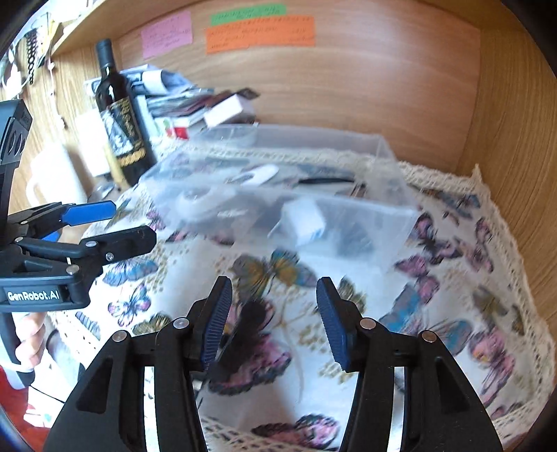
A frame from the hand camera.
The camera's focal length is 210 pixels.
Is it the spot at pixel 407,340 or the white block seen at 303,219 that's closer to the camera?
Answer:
the spot at pixel 407,340
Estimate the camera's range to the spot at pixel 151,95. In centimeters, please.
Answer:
about 28.9 cm
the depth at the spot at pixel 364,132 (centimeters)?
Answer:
about 34.5 cm
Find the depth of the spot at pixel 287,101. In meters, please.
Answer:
about 0.346 m
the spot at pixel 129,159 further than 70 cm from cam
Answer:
nope
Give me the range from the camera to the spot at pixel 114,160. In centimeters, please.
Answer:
about 32.5 cm
